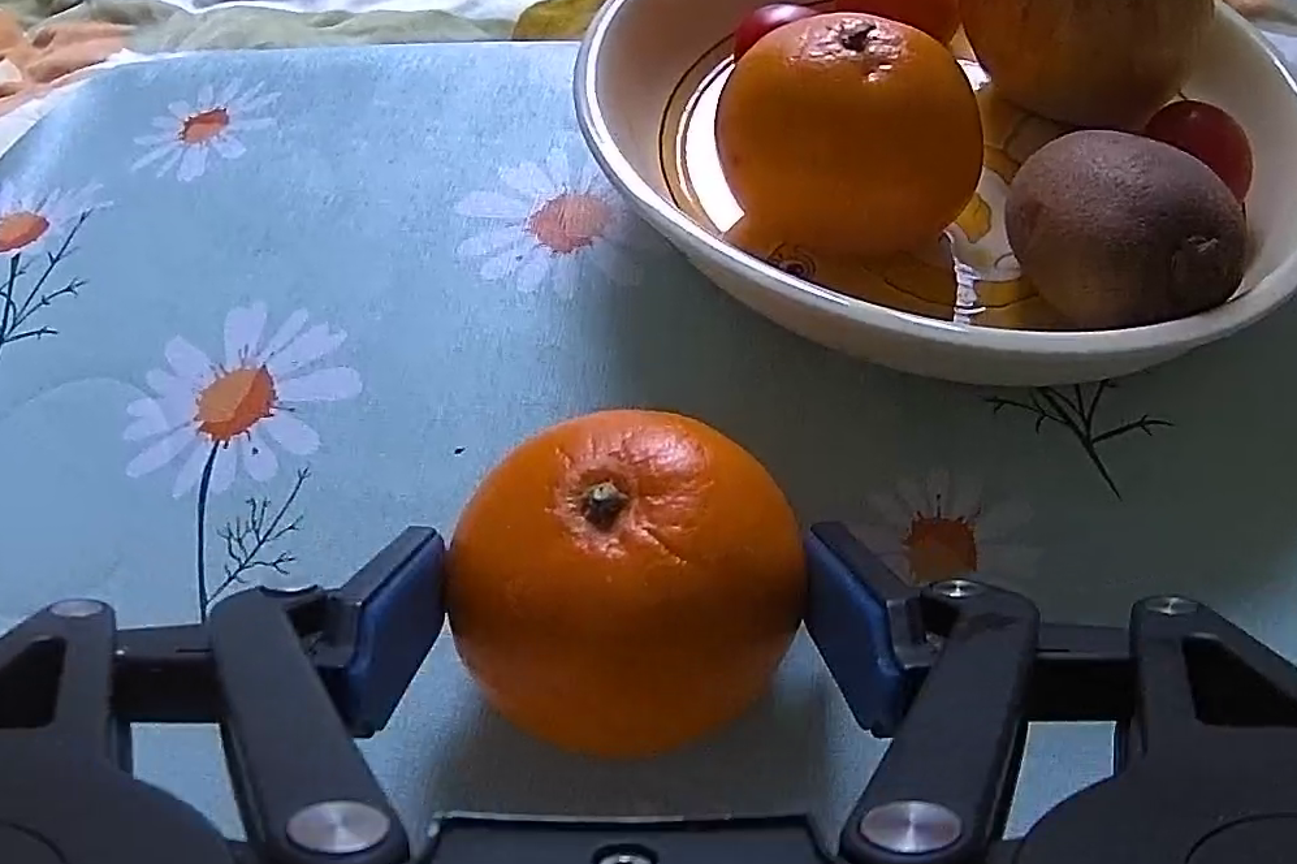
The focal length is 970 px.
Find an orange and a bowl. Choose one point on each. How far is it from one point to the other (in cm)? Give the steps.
Orange: at (622, 567), depth ≈ 12.6 cm
Bowl: at (657, 39), depth ≈ 26.8 cm
Difference across the image ≈ 11.4 cm
Depth difference = 26.8 − 12.6 = 14.2 cm
Straight-line distance = √(difference across the image² + depth difference²) = √(11.4² + 14.2²) = 18.2 cm
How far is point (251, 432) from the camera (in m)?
0.212
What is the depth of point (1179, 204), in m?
0.168
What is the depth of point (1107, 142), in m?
0.186
